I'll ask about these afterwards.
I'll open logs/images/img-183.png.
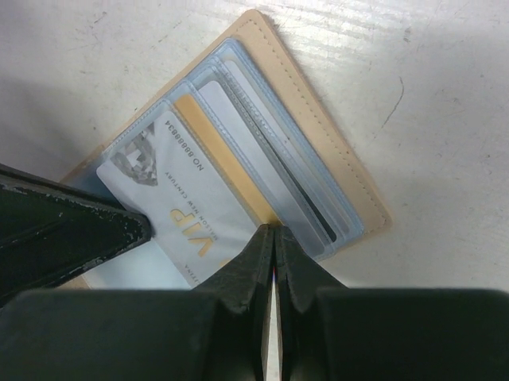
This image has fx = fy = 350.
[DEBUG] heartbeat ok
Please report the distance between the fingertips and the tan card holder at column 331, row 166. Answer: 3.7 cm.
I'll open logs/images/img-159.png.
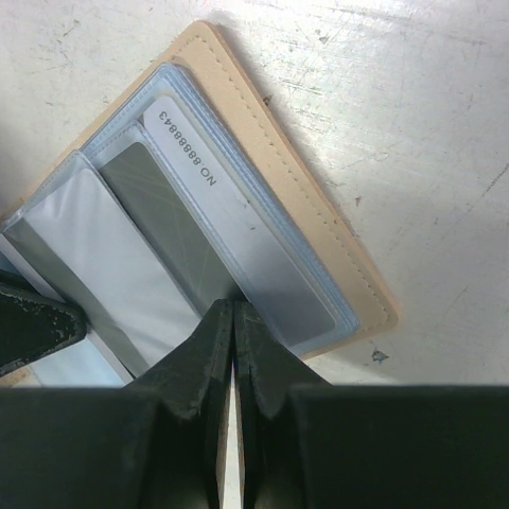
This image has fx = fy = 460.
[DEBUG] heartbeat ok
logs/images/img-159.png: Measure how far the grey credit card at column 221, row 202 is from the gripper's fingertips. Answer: 3.5 cm.
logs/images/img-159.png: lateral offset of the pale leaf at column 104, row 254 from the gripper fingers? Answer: Left by 4.6 cm.
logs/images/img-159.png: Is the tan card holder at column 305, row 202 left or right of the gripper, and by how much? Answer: Right by 2.1 cm.
